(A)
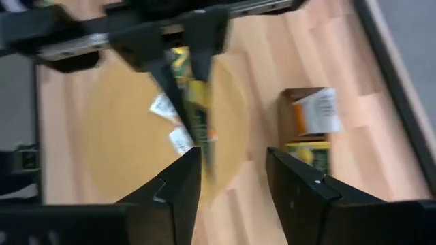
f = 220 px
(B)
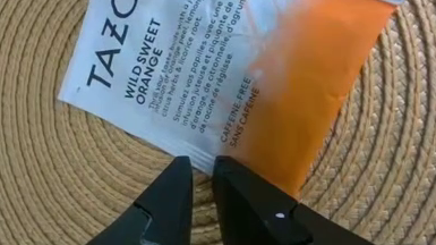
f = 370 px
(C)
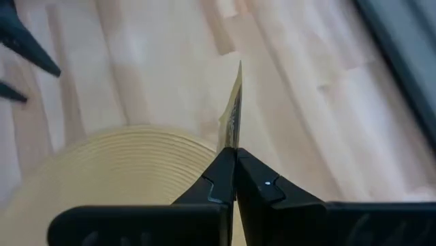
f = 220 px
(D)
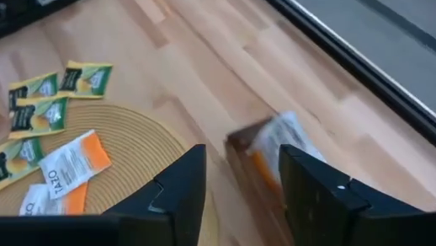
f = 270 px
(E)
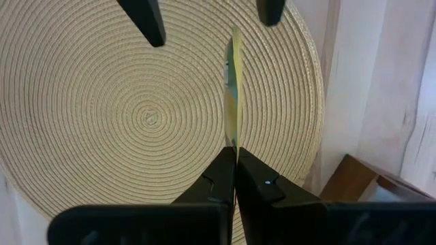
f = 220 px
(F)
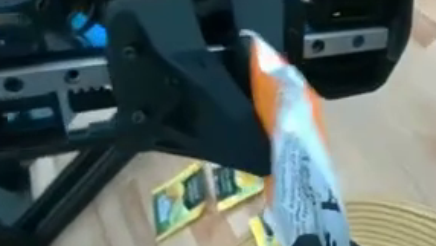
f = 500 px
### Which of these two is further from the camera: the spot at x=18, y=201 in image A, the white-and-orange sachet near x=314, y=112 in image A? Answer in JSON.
{"result": "spot at x=18, y=201 in image A"}

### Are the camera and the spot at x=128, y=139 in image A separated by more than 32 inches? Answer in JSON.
{"result": false}

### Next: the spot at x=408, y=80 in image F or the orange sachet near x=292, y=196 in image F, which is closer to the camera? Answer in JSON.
{"result": "orange sachet near x=292, y=196 in image F"}

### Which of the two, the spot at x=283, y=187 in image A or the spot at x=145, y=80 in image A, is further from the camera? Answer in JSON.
{"result": "spot at x=145, y=80 in image A"}

